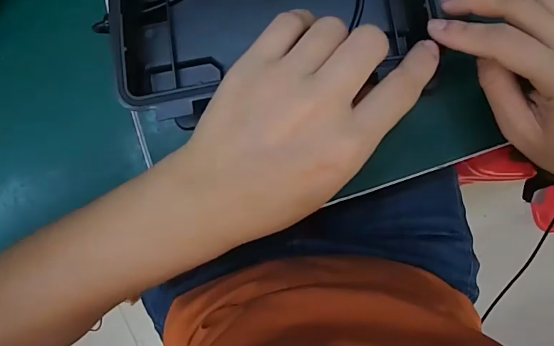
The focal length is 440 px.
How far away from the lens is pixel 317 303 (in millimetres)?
335

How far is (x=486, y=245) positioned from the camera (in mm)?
991

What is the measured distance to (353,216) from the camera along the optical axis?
1.480 feet

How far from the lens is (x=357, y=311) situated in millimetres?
318

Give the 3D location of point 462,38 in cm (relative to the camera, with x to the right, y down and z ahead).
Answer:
(9.3, -6.9, 19.9)

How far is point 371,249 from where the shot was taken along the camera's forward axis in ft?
1.488

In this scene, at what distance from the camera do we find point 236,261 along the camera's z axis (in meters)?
0.451

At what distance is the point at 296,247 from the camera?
441mm

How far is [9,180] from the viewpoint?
1.001 feet

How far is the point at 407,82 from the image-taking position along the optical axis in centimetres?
19.7
